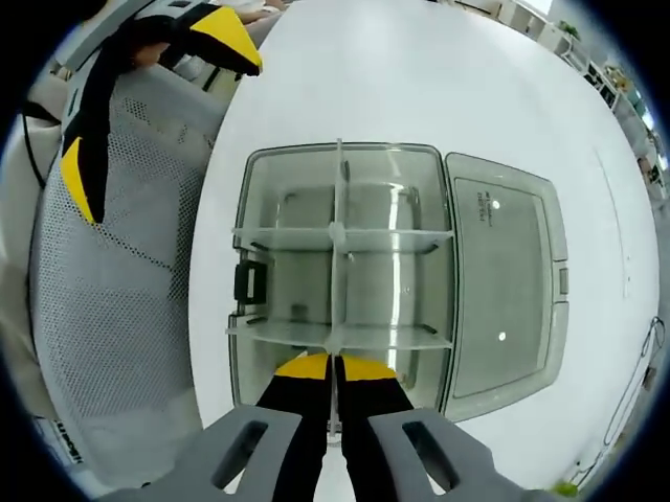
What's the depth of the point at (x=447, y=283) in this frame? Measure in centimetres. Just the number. 11.0
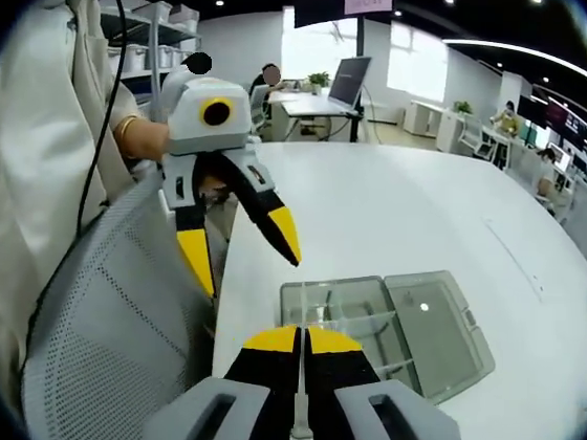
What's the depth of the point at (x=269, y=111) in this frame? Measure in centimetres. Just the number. 291.8
